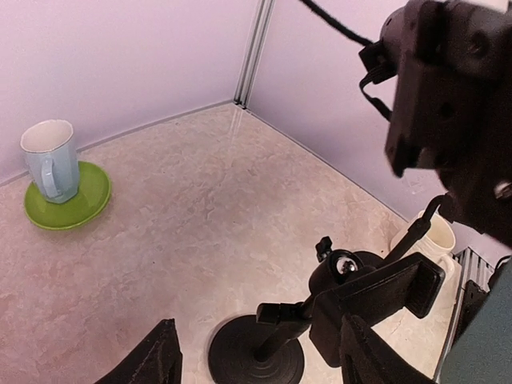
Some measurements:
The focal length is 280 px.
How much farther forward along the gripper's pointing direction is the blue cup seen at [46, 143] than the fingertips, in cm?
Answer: 27.8 cm from the fingertips.
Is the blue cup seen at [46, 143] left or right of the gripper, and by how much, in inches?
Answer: Around 12.5 in left.
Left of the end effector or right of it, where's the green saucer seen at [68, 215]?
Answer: That's left.
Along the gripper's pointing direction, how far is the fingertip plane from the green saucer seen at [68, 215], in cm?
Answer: 24.5 cm or so.
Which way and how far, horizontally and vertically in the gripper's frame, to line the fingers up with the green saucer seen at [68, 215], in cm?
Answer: It's 28.2 cm left and 10.1 cm down in the gripper's frame.
